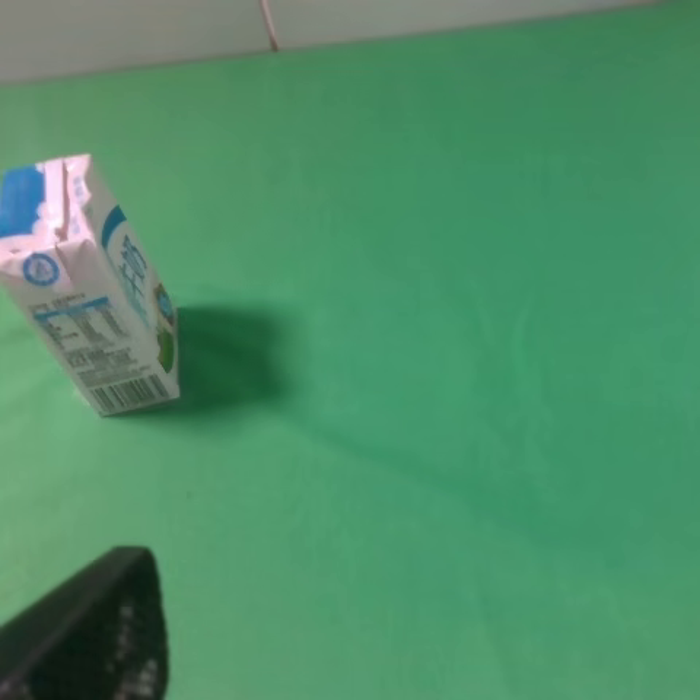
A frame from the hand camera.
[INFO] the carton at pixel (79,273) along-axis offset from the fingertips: 261 mm.
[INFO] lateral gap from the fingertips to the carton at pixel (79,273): Left: 166 mm.
